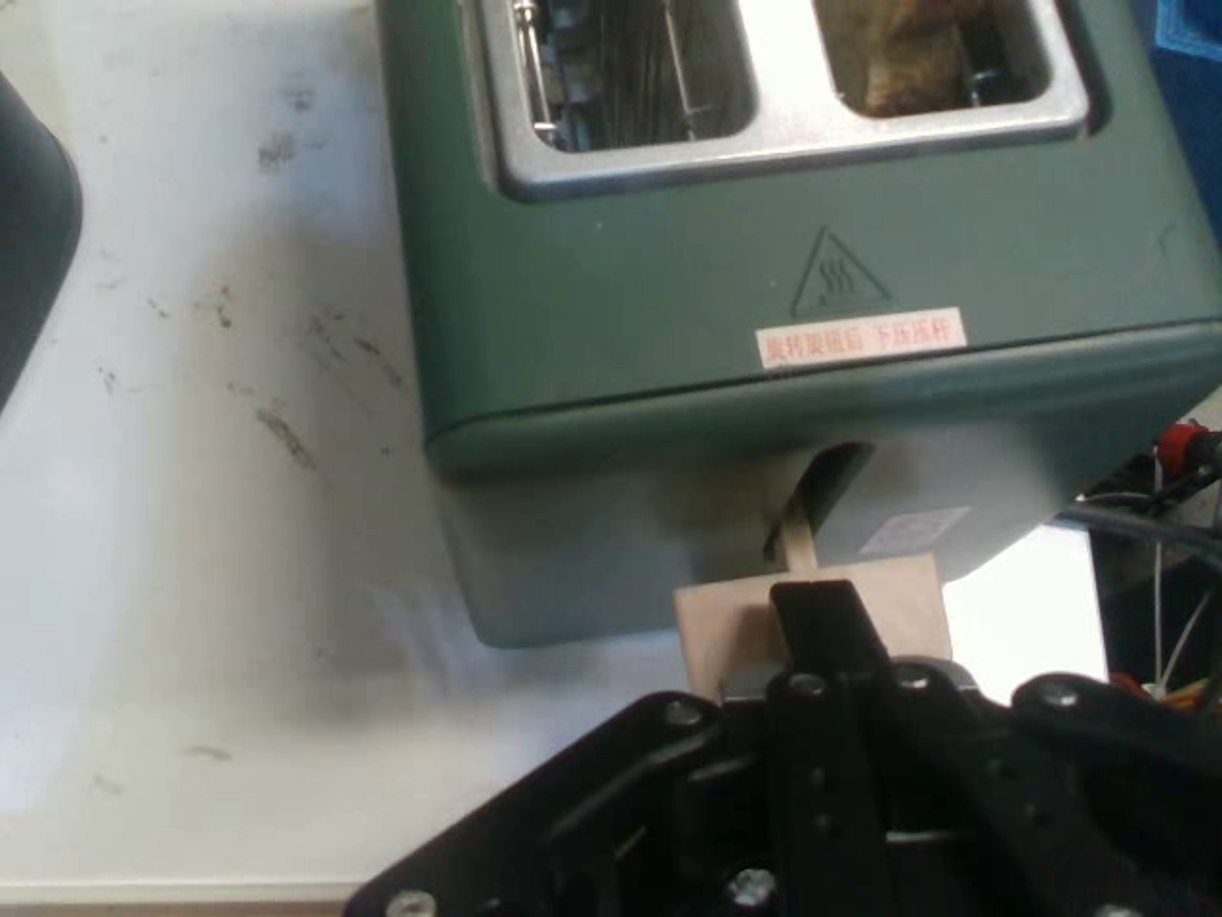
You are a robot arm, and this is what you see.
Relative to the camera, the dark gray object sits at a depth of 12.7 inches.
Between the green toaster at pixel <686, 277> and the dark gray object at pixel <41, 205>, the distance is 9.2 inches.
